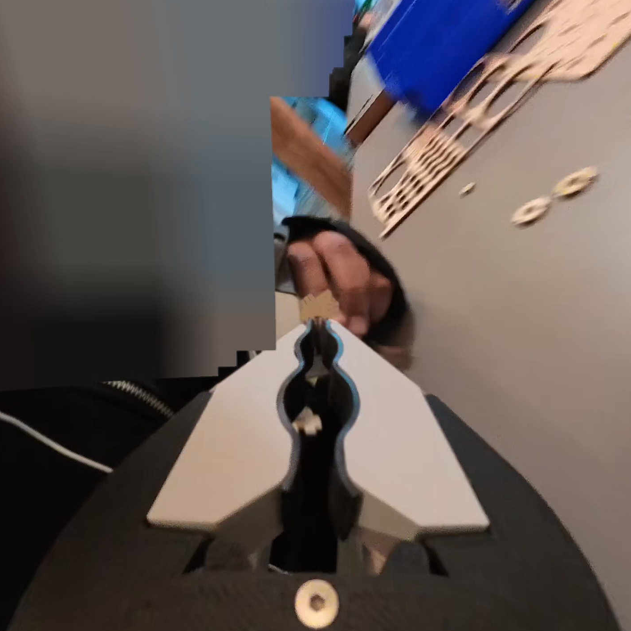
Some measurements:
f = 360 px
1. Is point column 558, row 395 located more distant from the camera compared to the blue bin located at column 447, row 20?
nope
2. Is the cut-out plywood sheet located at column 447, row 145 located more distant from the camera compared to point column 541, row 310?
yep
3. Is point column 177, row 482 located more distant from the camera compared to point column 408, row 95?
nope
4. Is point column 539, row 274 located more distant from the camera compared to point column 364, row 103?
nope
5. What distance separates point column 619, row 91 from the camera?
Roughly 9.2 inches.
